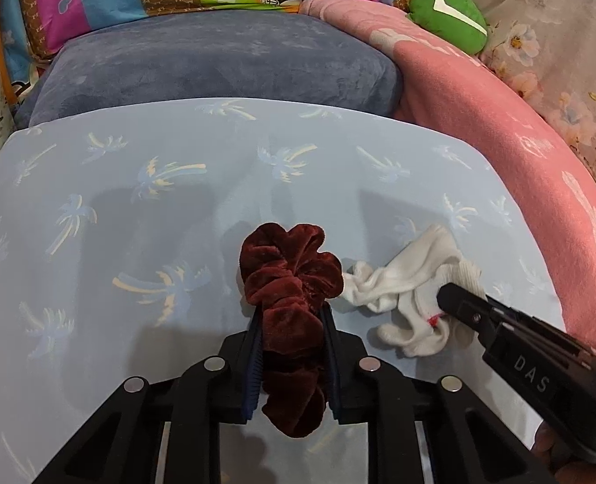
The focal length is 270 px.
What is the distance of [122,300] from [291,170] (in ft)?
0.480

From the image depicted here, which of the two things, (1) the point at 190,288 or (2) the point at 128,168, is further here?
(2) the point at 128,168

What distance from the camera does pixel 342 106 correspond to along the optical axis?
0.490m

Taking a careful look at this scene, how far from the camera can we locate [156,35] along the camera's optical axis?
0.348 meters

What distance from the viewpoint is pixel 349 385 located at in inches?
2.81

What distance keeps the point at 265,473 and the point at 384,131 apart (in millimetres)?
307

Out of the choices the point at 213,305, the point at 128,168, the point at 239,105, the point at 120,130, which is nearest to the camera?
the point at 213,305

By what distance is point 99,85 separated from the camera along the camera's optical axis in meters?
0.242

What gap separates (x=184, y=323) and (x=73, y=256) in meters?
0.091

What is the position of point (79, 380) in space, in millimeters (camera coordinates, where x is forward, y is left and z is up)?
(96, 117, -74)

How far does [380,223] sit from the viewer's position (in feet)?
0.626

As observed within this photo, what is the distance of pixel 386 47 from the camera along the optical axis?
0.471 m

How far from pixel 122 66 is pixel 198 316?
36.6cm

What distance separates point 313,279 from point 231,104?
0.202m

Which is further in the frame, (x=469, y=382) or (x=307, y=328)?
(x=469, y=382)

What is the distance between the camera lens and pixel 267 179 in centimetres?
18.9

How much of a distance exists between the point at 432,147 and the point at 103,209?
1.077 feet

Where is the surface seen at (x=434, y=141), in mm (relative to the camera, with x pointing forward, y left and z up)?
(286, -166, 123)

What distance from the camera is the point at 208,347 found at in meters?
0.125

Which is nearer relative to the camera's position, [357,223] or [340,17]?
[357,223]

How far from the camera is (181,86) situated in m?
0.300

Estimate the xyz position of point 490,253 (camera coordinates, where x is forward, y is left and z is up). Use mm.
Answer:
(208, -180, -10)

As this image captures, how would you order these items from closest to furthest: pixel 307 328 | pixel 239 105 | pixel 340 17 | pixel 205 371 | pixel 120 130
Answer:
pixel 205 371
pixel 307 328
pixel 120 130
pixel 239 105
pixel 340 17
